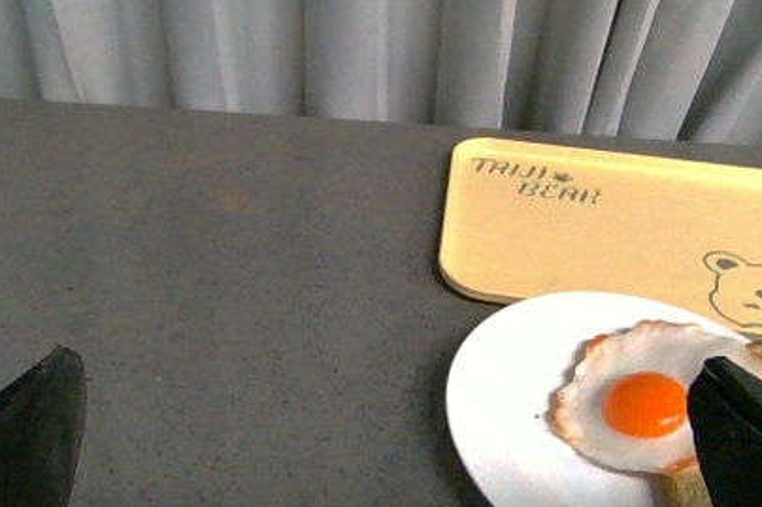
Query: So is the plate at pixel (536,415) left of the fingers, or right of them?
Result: right
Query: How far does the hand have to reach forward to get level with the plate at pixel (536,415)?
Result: 22.4cm
